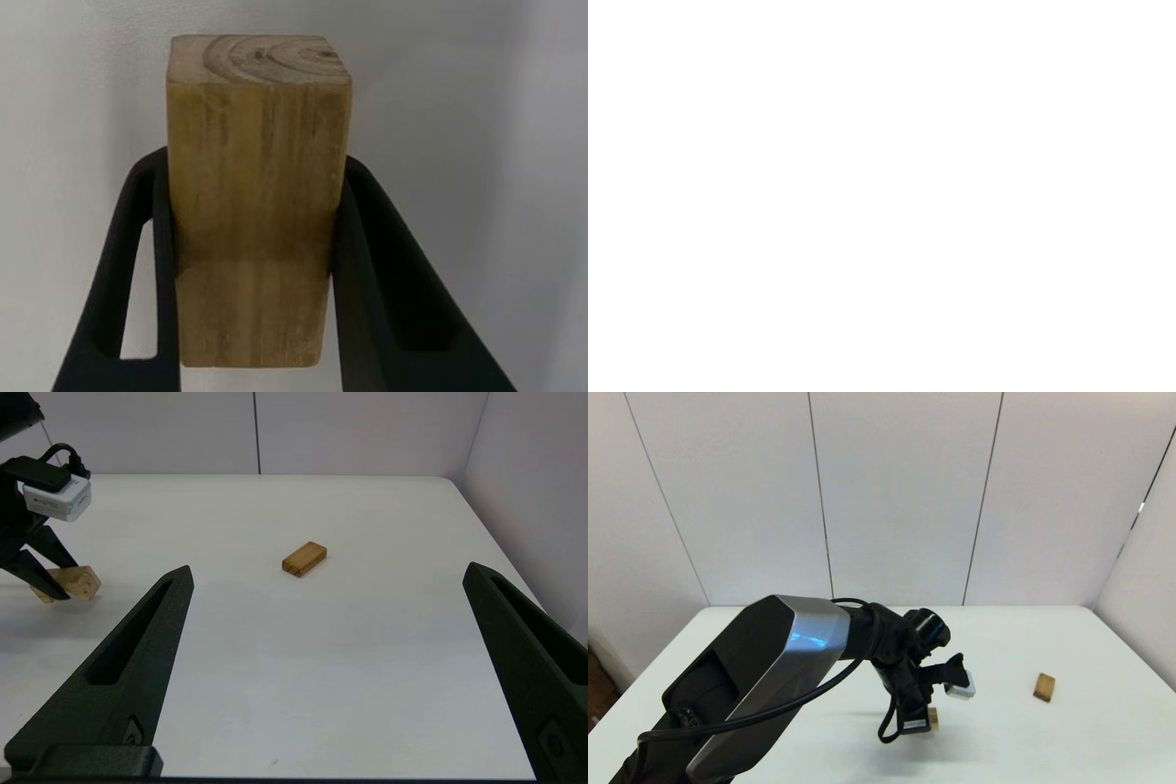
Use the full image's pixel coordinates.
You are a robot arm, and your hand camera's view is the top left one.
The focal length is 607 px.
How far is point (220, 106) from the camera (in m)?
0.099
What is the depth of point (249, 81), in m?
0.098
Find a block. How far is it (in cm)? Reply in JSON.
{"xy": [256, 187], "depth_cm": 10.5}
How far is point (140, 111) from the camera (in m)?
0.141
